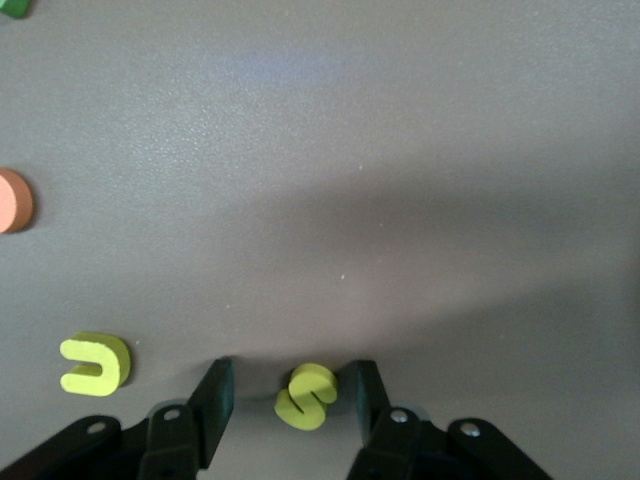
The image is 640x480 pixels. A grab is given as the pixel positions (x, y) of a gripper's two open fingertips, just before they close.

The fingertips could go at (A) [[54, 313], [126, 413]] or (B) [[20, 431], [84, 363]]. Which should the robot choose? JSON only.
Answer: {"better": "A", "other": "finger_hits_object"}

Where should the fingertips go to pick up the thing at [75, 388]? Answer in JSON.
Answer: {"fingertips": [[44, 356], [157, 365]]}

